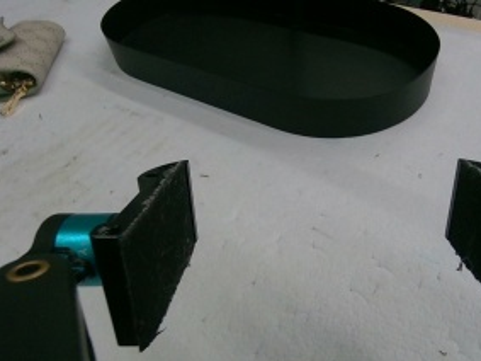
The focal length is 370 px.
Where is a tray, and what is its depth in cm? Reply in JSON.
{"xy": [272, 103], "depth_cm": 24.0}
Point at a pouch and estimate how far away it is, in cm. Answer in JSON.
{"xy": [7, 58], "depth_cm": 29.3}
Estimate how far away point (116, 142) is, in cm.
25.3
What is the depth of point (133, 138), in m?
0.25
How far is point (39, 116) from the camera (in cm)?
27.9
